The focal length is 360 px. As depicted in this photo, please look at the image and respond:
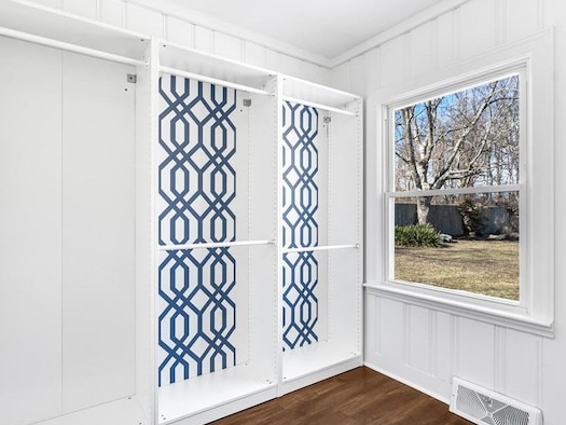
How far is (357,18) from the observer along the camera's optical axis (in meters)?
2.55

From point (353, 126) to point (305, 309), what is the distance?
5.16 ft

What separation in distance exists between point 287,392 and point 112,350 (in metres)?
1.15

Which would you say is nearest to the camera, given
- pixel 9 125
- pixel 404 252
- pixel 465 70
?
pixel 9 125

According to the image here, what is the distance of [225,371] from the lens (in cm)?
256

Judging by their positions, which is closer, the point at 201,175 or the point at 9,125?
the point at 9,125

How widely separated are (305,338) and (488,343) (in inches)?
56.2

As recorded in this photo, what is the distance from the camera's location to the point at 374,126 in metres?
2.83

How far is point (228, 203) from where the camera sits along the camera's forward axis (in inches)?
103

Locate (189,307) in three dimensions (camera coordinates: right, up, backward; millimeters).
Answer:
(-640, -650, -2461)

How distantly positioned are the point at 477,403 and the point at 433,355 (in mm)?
354

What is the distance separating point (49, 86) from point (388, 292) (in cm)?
253

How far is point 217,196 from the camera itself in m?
2.57

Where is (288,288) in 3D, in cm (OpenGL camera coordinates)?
(4, -63, -301)

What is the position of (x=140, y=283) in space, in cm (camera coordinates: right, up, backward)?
(-82, -41, -208)

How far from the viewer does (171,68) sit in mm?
2257

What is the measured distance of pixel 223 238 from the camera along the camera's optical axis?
2.61m

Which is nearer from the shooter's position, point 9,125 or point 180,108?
point 9,125

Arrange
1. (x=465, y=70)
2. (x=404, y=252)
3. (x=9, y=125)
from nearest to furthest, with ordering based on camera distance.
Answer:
1. (x=9, y=125)
2. (x=465, y=70)
3. (x=404, y=252)

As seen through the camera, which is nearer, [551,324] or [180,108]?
[551,324]

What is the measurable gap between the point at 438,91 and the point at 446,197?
72 centimetres

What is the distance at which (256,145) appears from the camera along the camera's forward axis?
259cm

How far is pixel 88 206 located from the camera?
2.08 m
